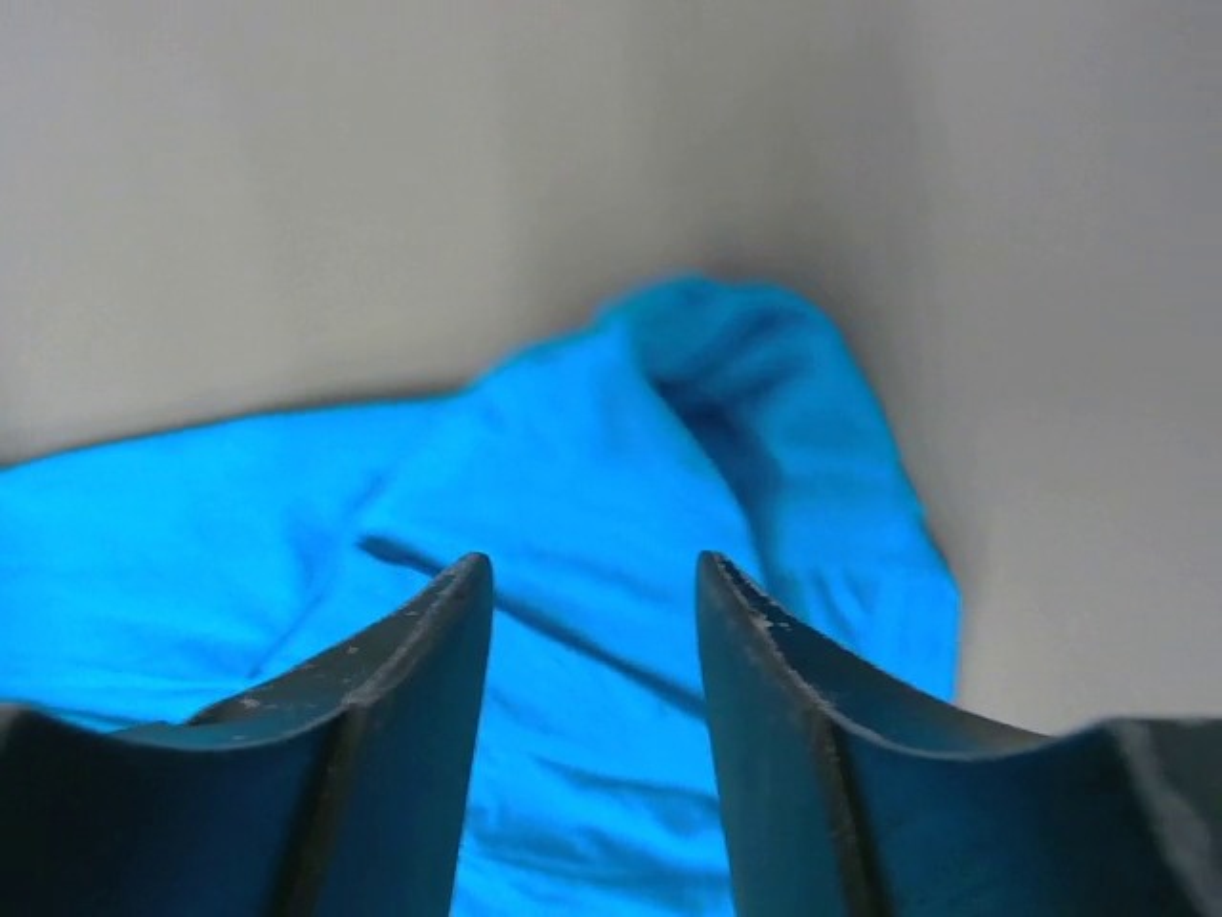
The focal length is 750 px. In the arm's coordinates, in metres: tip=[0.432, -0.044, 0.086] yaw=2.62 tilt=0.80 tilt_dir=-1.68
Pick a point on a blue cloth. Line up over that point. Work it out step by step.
Blue cloth: at (180, 564)
Spot straight below the gripper: (669, 513)
Offset right in the picture ≈ -0.197 m
Offset up in the picture ≈ -0.041 m
Picture right, in the arm's axes = (cos(yaw), sin(yaw)) = (cos(2.62), sin(2.62)) = (-0.867, 0.498)
Picture up, in the arm's axes = (-sin(yaw), cos(yaw)) = (-0.498, -0.867)
Move = offset right × picture right + offset up × picture up = -0.197 × (-0.867, 0.498) + (-0.041) × (-0.498, -0.867) = (0.191, -0.063) m
Target = tip + move = (0.432, -0.044) + (0.191, -0.063) = (0.623, -0.107) m
Distance to move = √(0.191² + (-0.063)²) = 0.201 m
Lined up already (within 0.02 m)? 0.201 ≥ 0.02, so no
